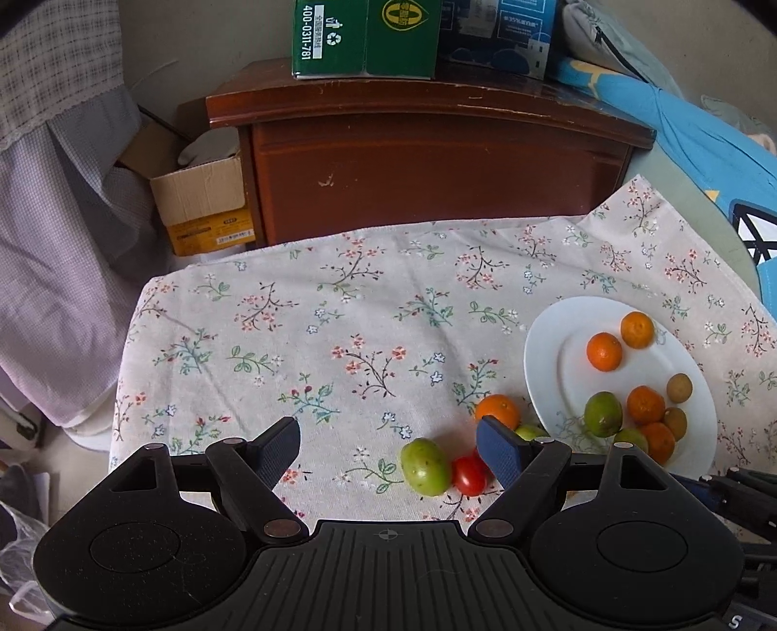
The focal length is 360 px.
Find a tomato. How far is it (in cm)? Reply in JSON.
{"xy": [470, 480], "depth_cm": 19.8}
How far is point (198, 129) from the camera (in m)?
0.547
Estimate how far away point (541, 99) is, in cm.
26.7
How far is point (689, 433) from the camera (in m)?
0.223
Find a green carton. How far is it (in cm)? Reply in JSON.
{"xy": [341, 38], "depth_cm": 20.6}
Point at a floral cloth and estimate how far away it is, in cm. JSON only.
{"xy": [376, 336], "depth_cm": 28.5}
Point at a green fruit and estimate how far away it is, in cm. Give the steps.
Location: (427, 470)
Edge pixels: (406, 481), (444, 455)
Span in the image = √((444 - 406)² + (481 - 455)²) = 46 px
Physical span ≈ 2.6 cm
Distance from the camera = focal length × physical span / span in the image = 360 × 2.6 / 46 = 20.3 cm
